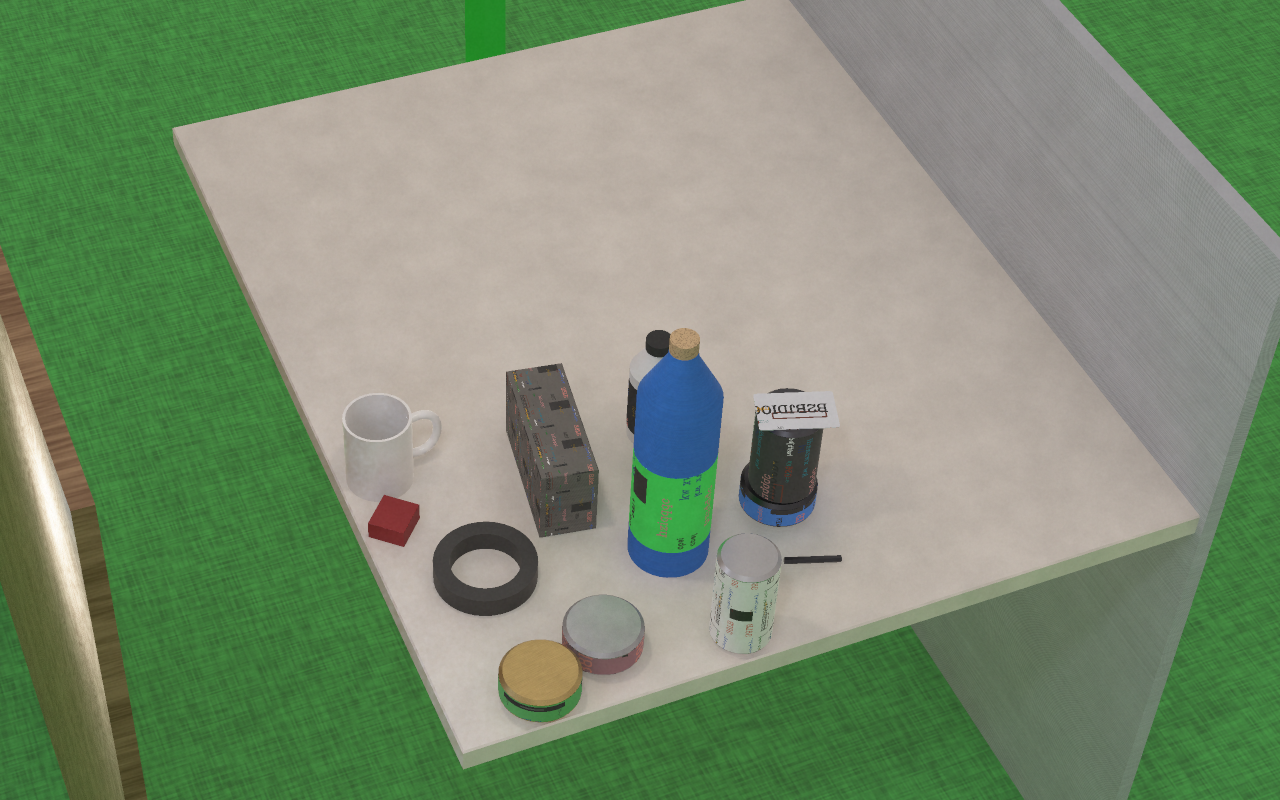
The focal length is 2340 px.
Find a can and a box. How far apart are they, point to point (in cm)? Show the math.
Can: at (784, 461), depth: about 248.0 cm
Box: at (551, 450), depth: about 249.1 cm
Offset across the image: about 24.8 cm
Depth offset = 249.1 - 248.0 = 1.1 cm
Distance = sqrt(offset across the image^2 + depth offset^2) = sqrt(24.8^2 + 1.1^2) = 24.8 cm
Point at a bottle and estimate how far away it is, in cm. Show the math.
Position in the image: (674, 461)
Opposite edges: (633, 448), (717, 456)
Span in pixels = sqrt((717 - 633)^2 + (456 - 448)^2) = 84 px
Actual span: about 8.6 cm
Distance = focal length * actual span / span in pixels = 2340 * 8.6 / 84 = 239.6 cm
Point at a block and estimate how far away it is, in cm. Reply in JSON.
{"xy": [393, 520], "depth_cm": 250.5}
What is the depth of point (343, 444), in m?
2.61
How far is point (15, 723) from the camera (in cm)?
322.4
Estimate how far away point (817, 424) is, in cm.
246.3
